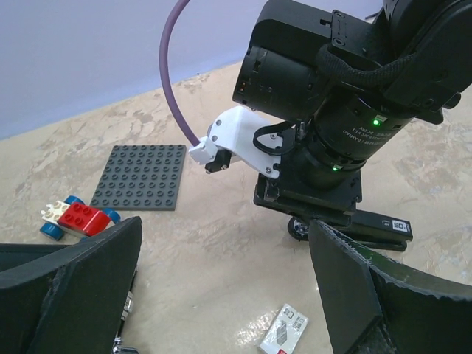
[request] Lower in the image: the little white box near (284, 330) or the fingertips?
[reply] The little white box near (284, 330)
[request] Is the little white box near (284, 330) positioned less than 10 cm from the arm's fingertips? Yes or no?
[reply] No
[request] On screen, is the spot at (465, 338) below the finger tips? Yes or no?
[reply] Yes
